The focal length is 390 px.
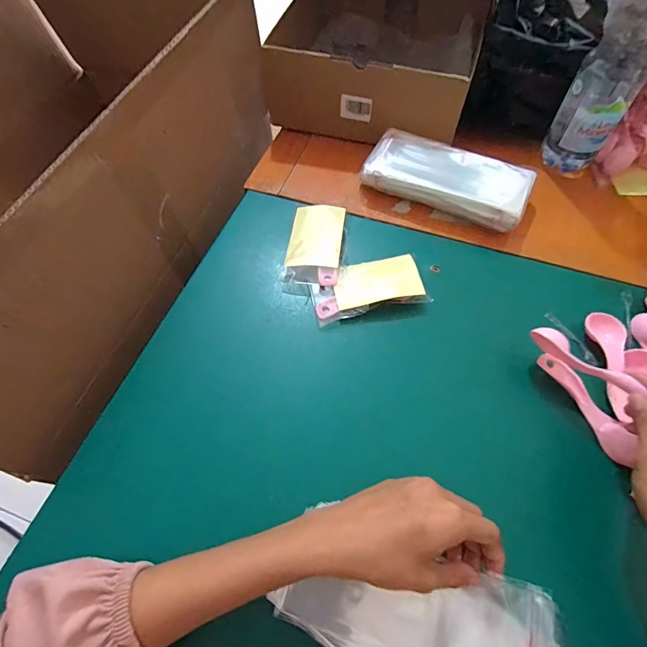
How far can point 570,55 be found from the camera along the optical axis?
45.0 centimetres

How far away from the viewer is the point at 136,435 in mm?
357

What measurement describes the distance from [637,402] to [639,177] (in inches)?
14.24

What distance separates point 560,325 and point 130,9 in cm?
72.3

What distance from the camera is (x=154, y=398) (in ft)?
1.218

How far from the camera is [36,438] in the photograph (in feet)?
1.225

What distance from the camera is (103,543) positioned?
32.3 centimetres

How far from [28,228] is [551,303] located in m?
0.493

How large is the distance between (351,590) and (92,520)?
218 mm

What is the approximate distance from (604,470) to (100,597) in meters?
0.386

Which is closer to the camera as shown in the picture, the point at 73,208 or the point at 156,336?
the point at 73,208

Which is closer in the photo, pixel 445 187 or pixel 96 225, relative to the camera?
pixel 96 225

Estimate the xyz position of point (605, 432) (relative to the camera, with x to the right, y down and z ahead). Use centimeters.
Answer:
(24.6, 9.5, 34.1)

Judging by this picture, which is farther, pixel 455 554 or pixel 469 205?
pixel 469 205

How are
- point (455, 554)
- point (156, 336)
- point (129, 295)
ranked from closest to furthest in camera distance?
point (455, 554), point (156, 336), point (129, 295)

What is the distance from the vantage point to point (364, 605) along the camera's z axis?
0.288 m

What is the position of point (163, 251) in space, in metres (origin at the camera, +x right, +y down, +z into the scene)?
(-0.192, -0.087, 0.470)

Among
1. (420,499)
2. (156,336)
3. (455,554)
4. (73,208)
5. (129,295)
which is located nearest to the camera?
(420,499)

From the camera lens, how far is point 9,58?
0.593m

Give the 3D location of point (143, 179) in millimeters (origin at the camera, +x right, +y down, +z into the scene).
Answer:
(-191, -152, 414)

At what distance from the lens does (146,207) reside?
1.409ft

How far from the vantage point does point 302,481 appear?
0.388m

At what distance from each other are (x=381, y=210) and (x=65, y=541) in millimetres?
452
